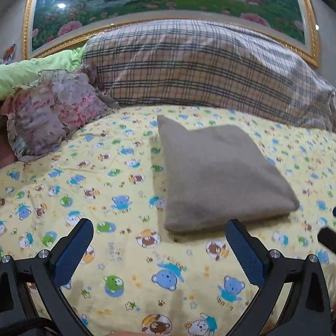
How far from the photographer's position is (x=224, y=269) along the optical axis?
0.513 feet

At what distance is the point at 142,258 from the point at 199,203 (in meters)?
0.098

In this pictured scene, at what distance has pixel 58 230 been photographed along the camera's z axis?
0.592 feet

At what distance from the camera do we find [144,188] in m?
0.277

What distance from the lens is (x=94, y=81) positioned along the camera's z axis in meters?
0.563

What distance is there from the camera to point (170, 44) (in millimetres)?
462

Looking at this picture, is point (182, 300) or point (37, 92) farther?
point (37, 92)

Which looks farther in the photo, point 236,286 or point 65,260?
point 236,286

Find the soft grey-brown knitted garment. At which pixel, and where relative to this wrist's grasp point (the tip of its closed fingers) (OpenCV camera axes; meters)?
[219, 175], offset (0.081, -0.029, 0.092)

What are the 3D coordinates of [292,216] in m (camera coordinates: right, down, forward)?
(0.239, 0.088, 0.225)

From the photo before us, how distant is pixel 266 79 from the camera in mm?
480

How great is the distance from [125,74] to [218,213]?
1.928 feet

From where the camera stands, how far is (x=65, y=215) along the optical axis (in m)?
0.205

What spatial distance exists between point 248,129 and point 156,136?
1.048 feet

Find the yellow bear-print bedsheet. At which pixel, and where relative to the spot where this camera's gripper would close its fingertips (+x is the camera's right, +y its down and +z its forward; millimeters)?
(59,207), offset (-172, 25, 87)

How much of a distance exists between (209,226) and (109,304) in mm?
152

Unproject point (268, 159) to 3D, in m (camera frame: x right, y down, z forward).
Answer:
(0.284, -0.027, 0.391)

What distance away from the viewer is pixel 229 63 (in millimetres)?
476
